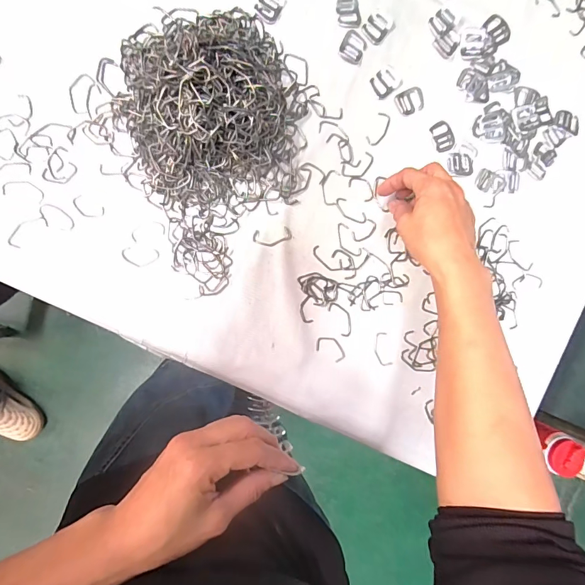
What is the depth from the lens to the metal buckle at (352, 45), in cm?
42.2
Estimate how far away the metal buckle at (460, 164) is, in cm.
44.1
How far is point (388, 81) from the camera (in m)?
0.426
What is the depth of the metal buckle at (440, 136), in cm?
44.0
